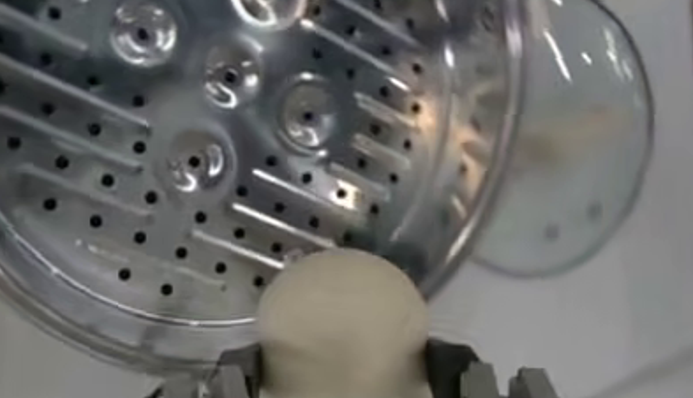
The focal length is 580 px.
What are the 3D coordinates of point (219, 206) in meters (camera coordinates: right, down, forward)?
(-0.073, 0.005, 0.331)

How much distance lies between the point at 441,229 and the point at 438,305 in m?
0.24

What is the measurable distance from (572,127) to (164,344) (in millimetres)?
407

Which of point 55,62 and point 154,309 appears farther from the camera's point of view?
point 154,309

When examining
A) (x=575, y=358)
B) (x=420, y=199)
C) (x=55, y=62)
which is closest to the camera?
(x=55, y=62)

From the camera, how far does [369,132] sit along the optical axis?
1.190 ft

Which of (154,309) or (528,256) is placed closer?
(154,309)

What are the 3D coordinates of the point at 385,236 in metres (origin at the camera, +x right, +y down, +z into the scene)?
(0.024, 0.024, 0.369)

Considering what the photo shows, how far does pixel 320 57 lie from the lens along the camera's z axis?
34.6 centimetres

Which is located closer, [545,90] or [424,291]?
[424,291]

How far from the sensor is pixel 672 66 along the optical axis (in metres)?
0.64

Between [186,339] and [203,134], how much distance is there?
0.11m

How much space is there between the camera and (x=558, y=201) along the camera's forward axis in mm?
597

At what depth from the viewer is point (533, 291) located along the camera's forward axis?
1.980ft

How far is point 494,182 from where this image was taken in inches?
12.59

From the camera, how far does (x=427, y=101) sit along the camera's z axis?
1.237ft

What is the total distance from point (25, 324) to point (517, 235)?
0.45m

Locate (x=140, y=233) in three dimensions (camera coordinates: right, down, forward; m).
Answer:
(-0.115, 0.019, 0.319)

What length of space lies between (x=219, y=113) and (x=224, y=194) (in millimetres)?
46

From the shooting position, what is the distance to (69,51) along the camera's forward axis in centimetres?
29.3

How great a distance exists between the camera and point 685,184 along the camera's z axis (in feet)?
2.19

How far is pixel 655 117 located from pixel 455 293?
0.975 feet

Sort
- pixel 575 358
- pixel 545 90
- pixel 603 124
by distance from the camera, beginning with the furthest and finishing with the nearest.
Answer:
pixel 575 358 > pixel 545 90 > pixel 603 124
